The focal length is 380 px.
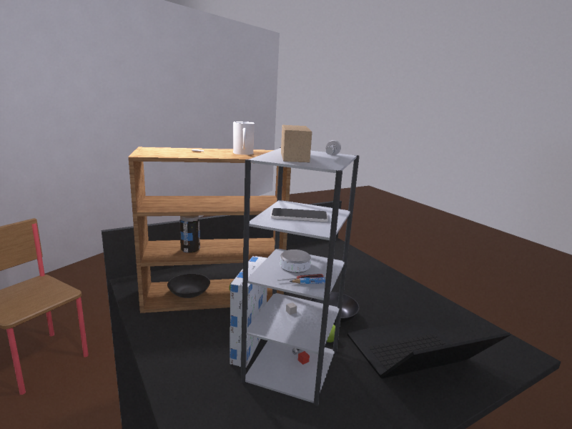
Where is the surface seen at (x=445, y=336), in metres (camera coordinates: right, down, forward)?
(0.545, 0.417, 1.307)

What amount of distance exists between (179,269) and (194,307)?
335 mm

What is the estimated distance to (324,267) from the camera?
1.070 m

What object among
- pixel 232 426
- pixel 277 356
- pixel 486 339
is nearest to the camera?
pixel 232 426

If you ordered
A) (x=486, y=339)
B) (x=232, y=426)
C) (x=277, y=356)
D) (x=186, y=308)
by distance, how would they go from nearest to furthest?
(x=232, y=426) < (x=486, y=339) < (x=277, y=356) < (x=186, y=308)

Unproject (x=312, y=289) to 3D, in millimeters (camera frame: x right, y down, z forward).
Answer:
(65, 187, 948)

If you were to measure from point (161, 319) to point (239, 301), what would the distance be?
0.423 meters

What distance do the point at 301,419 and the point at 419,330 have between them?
22.62 inches

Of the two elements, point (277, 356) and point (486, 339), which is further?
point (277, 356)

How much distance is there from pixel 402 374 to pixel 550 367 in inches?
19.33

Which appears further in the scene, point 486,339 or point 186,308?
point 186,308

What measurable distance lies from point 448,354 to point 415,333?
239 millimetres

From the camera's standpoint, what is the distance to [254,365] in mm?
1130

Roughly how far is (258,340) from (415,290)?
2.487 feet

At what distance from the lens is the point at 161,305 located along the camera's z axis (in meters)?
1.389

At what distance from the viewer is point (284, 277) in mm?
1001

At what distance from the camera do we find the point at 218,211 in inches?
51.17

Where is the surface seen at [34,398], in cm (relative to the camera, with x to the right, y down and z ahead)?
(-139.5, 102.2, 212.0)

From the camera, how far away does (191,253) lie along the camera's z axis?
1.398 m

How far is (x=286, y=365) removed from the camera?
1.138 metres

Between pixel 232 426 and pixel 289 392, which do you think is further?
pixel 289 392

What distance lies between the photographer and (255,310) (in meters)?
1.148

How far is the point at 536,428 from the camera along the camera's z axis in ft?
6.927
